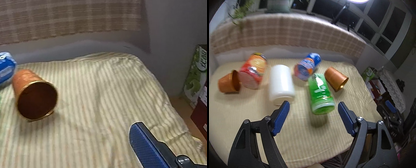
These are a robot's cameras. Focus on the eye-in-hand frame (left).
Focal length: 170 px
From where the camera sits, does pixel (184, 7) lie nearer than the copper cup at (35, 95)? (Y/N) N
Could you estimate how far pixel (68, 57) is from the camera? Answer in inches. 18 in
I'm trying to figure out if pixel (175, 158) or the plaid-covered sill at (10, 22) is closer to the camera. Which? pixel (175, 158)
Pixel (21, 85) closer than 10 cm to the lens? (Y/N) N
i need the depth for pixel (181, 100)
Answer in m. 0.71 m
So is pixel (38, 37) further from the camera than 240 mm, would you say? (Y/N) Y
